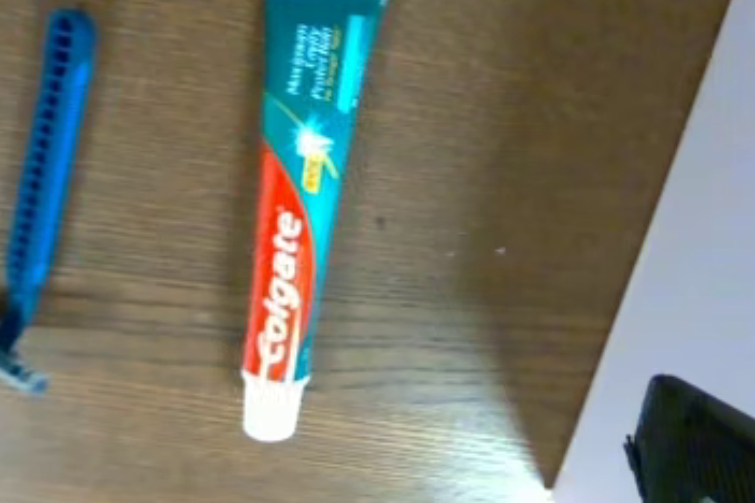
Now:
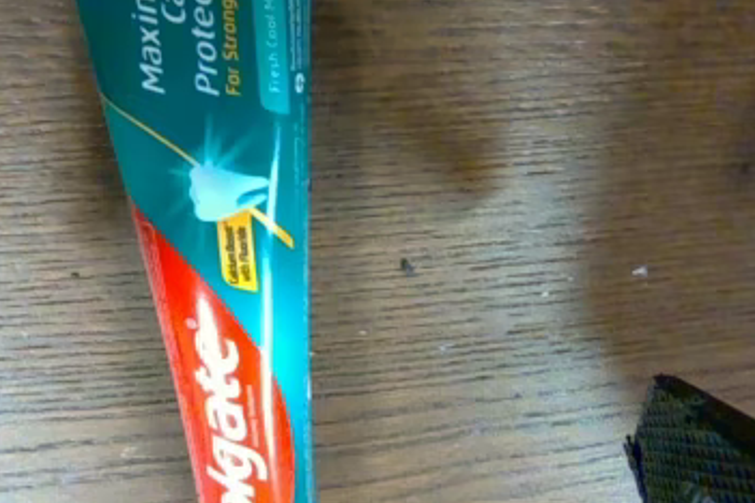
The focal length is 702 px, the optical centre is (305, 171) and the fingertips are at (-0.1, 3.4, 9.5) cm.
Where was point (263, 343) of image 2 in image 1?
[314, 224]
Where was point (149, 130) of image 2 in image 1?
[285, 109]
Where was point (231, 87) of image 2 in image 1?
[326, 97]
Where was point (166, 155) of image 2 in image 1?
[290, 122]
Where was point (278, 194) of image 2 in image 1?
[336, 150]
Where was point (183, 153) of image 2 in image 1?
[299, 122]
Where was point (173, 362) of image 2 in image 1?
[261, 233]
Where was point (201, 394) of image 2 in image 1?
[273, 250]
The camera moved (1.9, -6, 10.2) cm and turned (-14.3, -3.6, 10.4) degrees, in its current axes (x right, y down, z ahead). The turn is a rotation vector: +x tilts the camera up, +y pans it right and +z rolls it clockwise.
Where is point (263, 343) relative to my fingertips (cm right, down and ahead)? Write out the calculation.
In image 1: (314, 224)
Lens distortion: small
Without the rotation = (314, 224) rotated by (14.3, 3.6, -10.4) degrees = (352, 42)
Disparity in y = 42 - 343 = -301 px
Pixels from centre = 42 - 171 = -129 px
Depth = (focal length * move down - pixels from centre * move ahead) / disparity = (702 * (-6) - (-129) * 10.2) / (-301) = (-4212 - (-1315.8)) / (-301) = -2896.2 / (-301) = 9.6 cm
Right of the camera = (x - centre x) * depth / focal length = (263 - 305) * 9.6 / 702 = -0.6 cm
Down from the camera = (y - centre y) * depth / focal length = (343 - 171) * 9.6 / 702 = 2.4 cm
Offset = (right, down, depth) - fingertips = (-0.6, 2.4, 9.6) - (-0.1, 3.4, 9.5) = (-0.5, -1.0, 0.1) cm
If I closed now, would that point be between the fingertips? maybe
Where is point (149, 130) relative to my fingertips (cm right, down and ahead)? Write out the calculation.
In image 1: (285, 109)
Lens distortion: small
Without the rotation = (285, 109) rotated by (14.3, 3.6, -10.4) degrees = (301, -74)
Disparity in y = -74 - 130 = -204 px
Pixels from centre = -74 - 171 = -245 px
Depth = (focal length * move down - pixels from centre * move ahead) / disparity = (702 * (-6) - (-245) * 10.2) / (-204) = (-4212 - (-2499)) / (-204) = -1713 / (-204) = 8.4 cm
Right of the camera = (x - centre x) * depth / focal length = (149 - 305) * 8.4 / 702 = -1.9 cm
Down from the camera = (y - centre y) * depth / focal length = (130 - 171) * 8.4 / 702 = -0.5 cm
Offset = (right, down, depth) - fingertips = (-1.9, -0.5, 8.4) - (-0.1, 3.4, 9.5) = (-1.8, -3.9, -1.1) cm
If I closed now, would that point be between the fingertips? no
